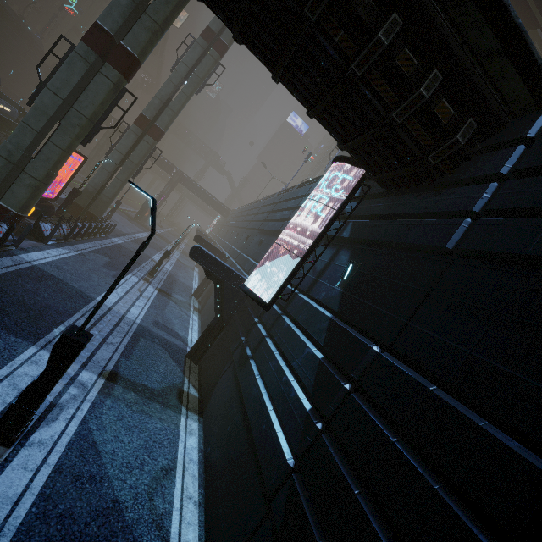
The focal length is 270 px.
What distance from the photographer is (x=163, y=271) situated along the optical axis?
26.2 meters

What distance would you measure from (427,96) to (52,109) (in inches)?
584

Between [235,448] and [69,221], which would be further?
[69,221]

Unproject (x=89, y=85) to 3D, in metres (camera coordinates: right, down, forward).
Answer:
(-8.17, -8.33, 12.20)

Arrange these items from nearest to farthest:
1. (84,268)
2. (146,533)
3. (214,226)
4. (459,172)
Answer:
(146,533)
(459,172)
(84,268)
(214,226)

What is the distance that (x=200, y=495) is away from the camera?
7.18 meters

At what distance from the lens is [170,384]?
10.7 meters

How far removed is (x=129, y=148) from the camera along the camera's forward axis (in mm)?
22219

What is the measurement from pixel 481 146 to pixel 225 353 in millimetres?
11225

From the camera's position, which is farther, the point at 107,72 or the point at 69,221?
the point at 69,221

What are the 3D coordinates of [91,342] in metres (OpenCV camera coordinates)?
(-6.48, 2.58, 9.76)

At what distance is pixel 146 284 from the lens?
19.4 meters

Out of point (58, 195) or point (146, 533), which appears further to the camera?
point (58, 195)

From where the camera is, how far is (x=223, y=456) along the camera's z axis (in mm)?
7613

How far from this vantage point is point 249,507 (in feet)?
18.8

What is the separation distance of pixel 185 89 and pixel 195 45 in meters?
3.47

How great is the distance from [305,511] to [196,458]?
5.02 m

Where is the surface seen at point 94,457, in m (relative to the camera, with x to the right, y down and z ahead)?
(-4.08, 4.31, 6.26)

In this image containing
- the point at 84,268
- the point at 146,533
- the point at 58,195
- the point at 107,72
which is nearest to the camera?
the point at 146,533

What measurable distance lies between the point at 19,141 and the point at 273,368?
1465cm

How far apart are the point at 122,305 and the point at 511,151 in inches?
620

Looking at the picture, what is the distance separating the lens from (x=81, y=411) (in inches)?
280

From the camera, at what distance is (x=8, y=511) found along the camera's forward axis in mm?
4543
